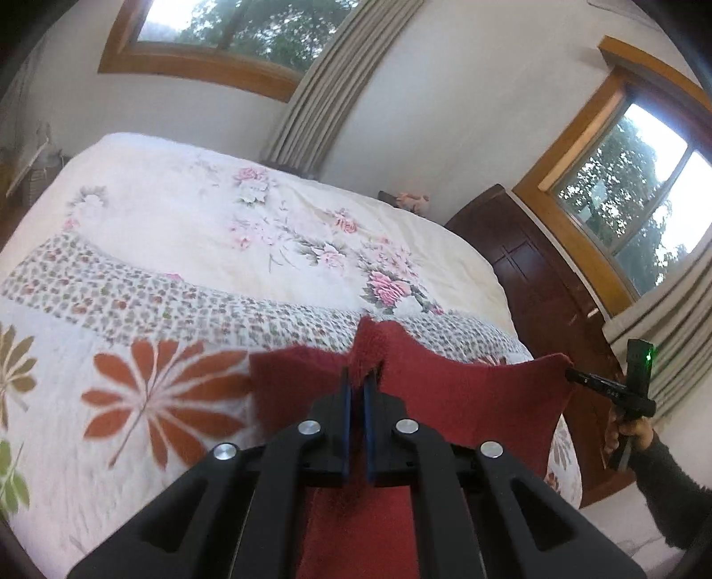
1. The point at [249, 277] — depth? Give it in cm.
63.2 centimetres.
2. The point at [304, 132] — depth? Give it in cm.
136.2 centimetres.
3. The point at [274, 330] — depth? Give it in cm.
37.1 centimetres.
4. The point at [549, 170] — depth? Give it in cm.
117.1 centimetres.
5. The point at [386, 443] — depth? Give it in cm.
7.7 centimetres.
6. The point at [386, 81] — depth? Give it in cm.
125.6 centimetres.
